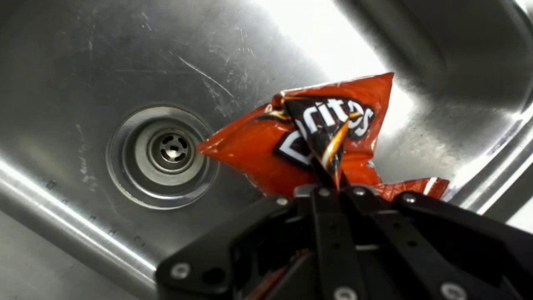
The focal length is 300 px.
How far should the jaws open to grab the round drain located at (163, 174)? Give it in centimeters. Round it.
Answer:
It measures about 11 cm.
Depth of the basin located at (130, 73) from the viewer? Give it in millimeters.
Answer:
I'd say 307 mm.
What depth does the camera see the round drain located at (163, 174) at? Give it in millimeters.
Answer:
Approximately 359 mm.
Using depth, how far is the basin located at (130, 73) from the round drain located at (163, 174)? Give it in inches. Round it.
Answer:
Roughly 5 in.
